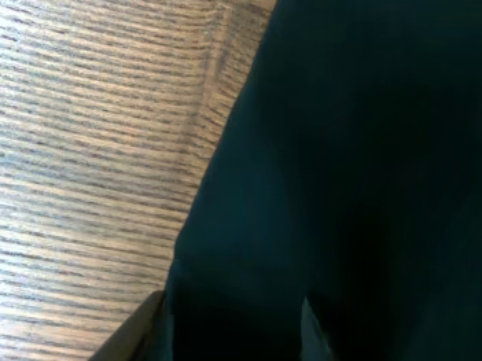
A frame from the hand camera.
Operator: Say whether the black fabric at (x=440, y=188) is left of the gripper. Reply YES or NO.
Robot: NO
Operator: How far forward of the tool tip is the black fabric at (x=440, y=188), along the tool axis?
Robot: 3.1 cm
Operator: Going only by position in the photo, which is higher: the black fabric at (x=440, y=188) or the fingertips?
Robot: the black fabric at (x=440, y=188)
